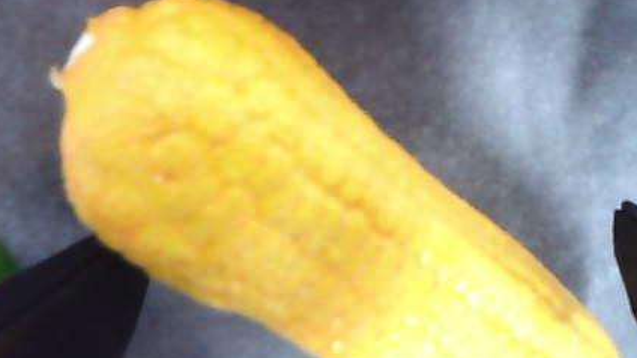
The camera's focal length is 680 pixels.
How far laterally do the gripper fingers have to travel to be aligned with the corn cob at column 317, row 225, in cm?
Left: 1.1 cm.
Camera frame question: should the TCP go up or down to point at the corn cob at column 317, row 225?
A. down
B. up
B.
